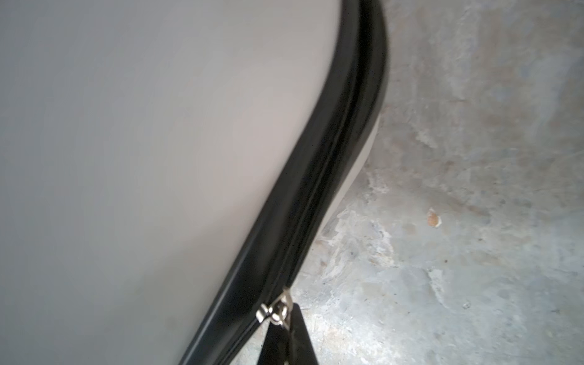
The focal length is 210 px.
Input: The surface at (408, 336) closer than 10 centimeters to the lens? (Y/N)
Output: N
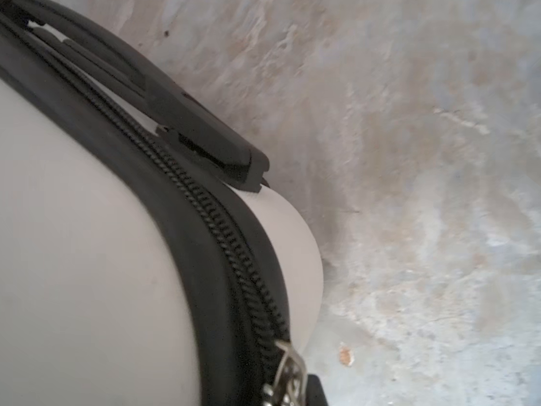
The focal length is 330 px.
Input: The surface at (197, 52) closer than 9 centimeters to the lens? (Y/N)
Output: N
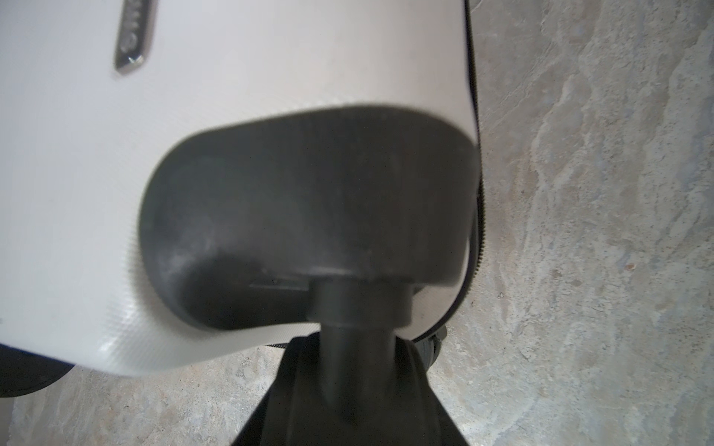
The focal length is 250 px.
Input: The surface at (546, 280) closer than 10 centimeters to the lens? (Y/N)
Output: N
